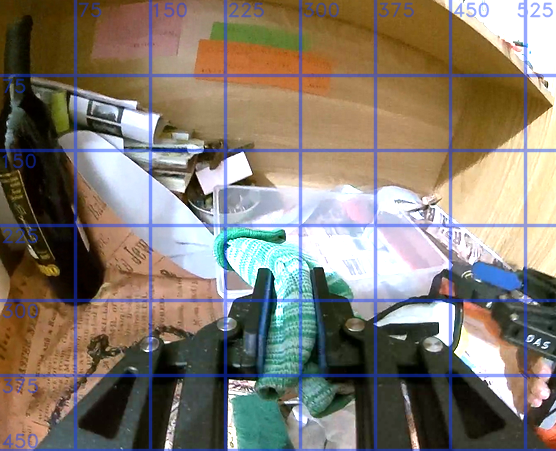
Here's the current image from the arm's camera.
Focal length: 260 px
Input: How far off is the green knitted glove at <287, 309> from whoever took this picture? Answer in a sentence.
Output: The camera depth at the green knitted glove at <287, 309> is 90 mm.
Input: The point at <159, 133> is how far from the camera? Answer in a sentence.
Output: Judging by eye, the point at <159, 133> is 288 mm from the camera.
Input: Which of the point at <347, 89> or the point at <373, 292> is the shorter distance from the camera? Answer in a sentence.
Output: Of the point at <347, 89> and the point at <373, 292>, the one in front from the camera's view is the point at <373, 292>.
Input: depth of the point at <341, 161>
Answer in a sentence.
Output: The z-distance from the camera to the point at <341, 161> is 436 mm.
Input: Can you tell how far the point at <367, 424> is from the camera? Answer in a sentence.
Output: The point at <367, 424> has a depth from the camera of 41 mm.
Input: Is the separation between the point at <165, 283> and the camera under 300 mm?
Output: yep
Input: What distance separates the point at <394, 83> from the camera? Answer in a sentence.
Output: The z-distance from the camera to the point at <394, 83> is 359 mm.
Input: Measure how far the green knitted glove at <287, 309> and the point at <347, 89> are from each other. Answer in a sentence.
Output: Going straight from the green knitted glove at <287, 309> to the point at <347, 89> covers 382 mm.
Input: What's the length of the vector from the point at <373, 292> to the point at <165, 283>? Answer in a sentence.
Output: The distance separating the point at <373, 292> and the point at <165, 283> is roughly 214 mm.
